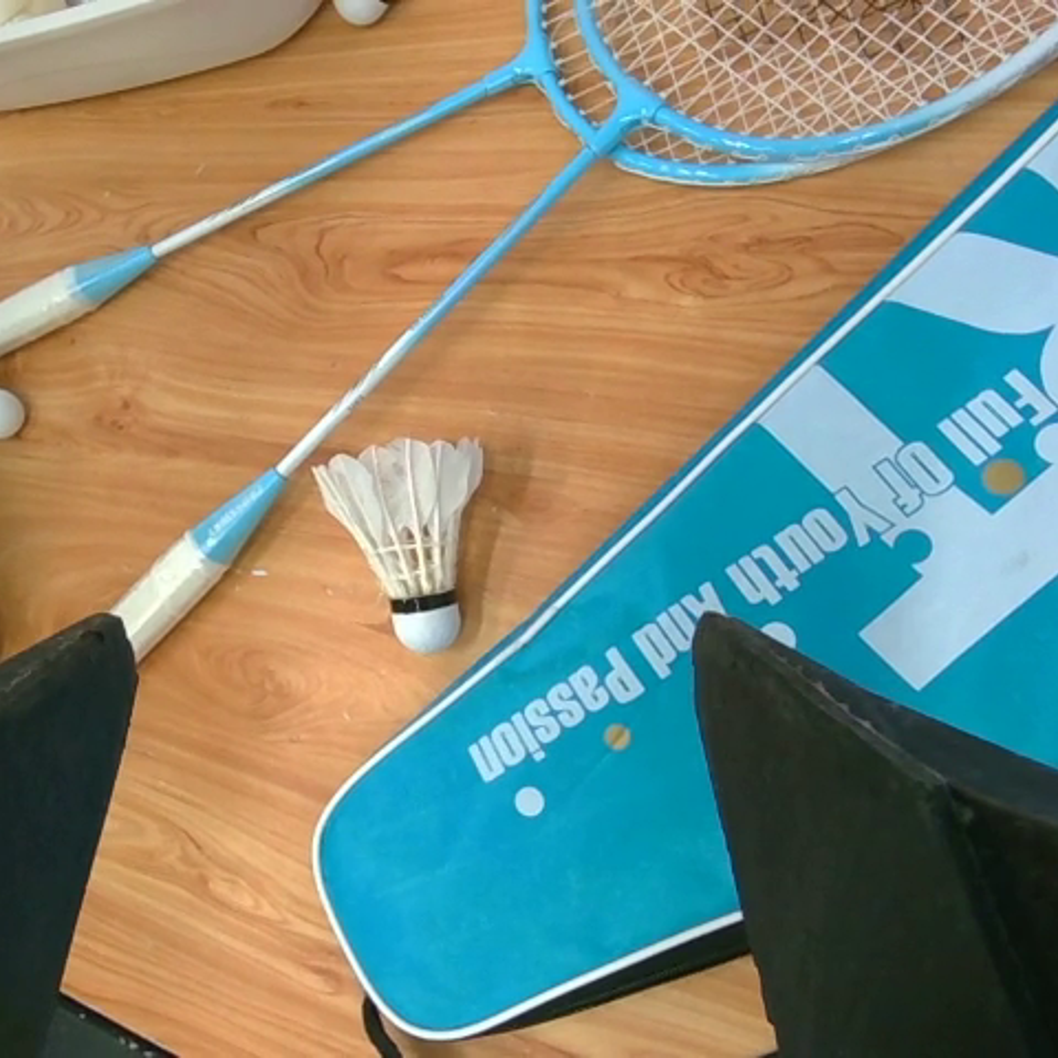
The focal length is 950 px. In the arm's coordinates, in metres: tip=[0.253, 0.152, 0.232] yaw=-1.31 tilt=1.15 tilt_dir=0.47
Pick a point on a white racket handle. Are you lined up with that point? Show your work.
White racket handle: at (179, 578)
Going straight down, the gripper lands at: (650, 693)
Error right in the image: about -0.200 m
Error up in the image: about 0.056 m
Image right, in the arm's axes = (cos(yaw), sin(yaw)) = (cos(-1.31), sin(-1.31)) = (0.258, -0.966)
Image up, in the arm's axes = (-sin(yaw), cos(yaw)) = (0.966, 0.258)
Move = error right * image right + error up * image up = -0.200 * (0.258, -0.966) + 0.056 * (0.966, 0.258) = (0.002, 0.208) m
New position = tip + move = (0.253, 0.152) + (0.002, 0.208) = (0.255, 0.360) m
Distance to move = sqrt(0.002^2 + 0.208^2) = 0.208 m
Lined up (within 0.02 m)? 0.208 >= 0.02, so no
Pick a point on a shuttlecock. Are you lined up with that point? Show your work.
Shuttlecock: at (400, 490)
Going straight down, the gripper lands at: (650, 693)
Error right in the image: about -0.082 m
Error up in the image: about 0.076 m
Image right, in the arm's axes = (cos(yaw), sin(yaw)) = (cos(-1.31), sin(-1.31)) = (0.258, -0.966)
Image up, in the arm's axes = (-sin(yaw), cos(yaw)) = (0.966, 0.258)
Move = error right * image right + error up * image up = -0.082 * (0.258, -0.966) + 0.076 * (0.966, 0.258) = (0.052, 0.099) m
New position = tip + move = (0.253, 0.152) + (0.052, 0.099) = (0.305, 0.251) m
Distance to move = sqrt(0.052^2 + 0.099^2) = 0.112 m
Lined up (within 0.02 m)? 0.112 >= 0.02, so no
